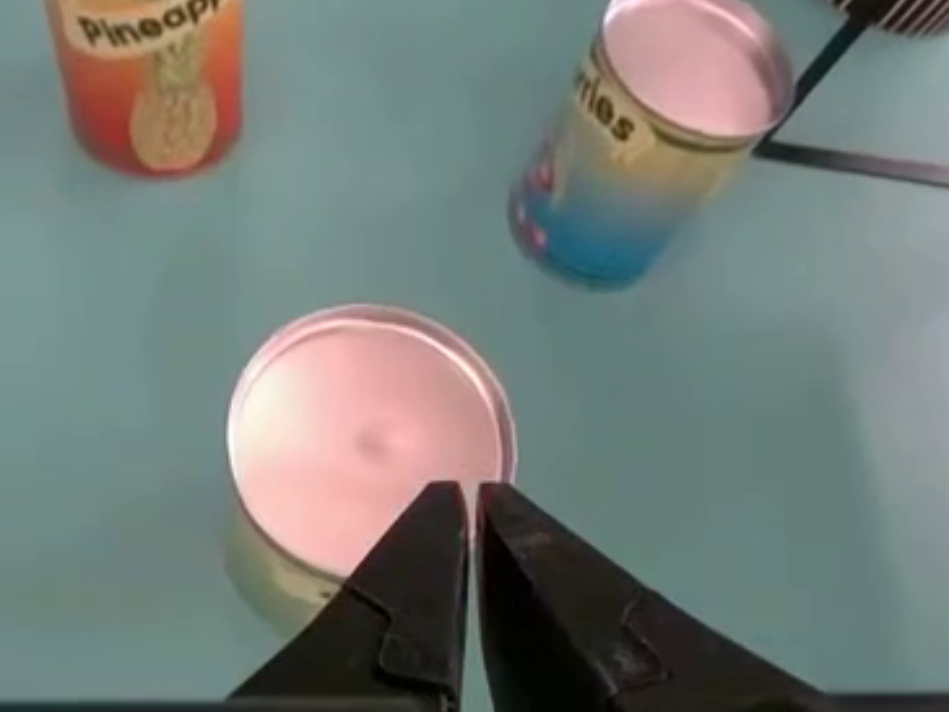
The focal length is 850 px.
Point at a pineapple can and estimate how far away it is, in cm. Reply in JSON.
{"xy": [141, 40], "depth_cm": 26.3}
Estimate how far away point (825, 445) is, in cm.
33.5
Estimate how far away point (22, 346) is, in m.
0.28
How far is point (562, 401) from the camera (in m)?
0.32
